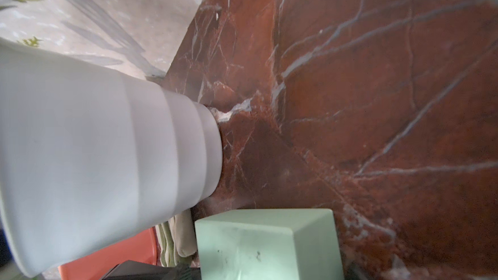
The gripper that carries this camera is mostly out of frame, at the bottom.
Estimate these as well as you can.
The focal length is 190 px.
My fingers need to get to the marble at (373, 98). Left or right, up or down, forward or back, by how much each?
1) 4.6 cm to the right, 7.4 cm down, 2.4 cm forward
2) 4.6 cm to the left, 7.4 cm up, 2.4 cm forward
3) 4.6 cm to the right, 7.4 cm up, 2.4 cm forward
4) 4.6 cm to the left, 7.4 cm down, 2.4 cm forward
3) 4.6 cm to the right, 7.4 cm up, 2.4 cm forward
